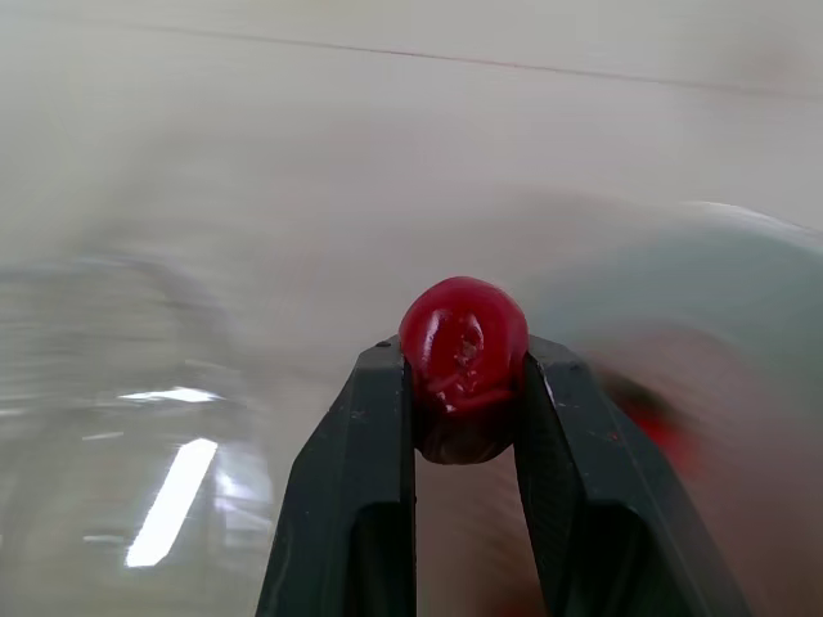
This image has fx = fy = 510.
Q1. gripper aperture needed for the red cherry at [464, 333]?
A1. Approximately 1.7 centimeters.

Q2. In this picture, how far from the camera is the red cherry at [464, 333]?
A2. Approximately 8.0 centimeters.

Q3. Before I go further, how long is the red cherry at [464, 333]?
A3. Approximately 3.0 centimeters.

